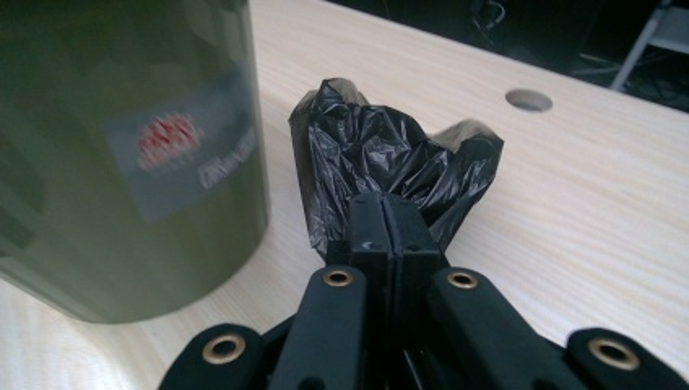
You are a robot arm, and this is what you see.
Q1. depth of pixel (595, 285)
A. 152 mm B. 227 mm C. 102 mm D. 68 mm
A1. B. 227 mm

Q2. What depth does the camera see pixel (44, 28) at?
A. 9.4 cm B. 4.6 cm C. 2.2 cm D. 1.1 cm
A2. A. 9.4 cm

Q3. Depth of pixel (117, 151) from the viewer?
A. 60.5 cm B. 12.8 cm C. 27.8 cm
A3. B. 12.8 cm

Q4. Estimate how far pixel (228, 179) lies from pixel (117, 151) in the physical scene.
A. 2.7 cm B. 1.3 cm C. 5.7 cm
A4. C. 5.7 cm

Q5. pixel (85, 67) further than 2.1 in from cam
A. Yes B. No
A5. A. Yes

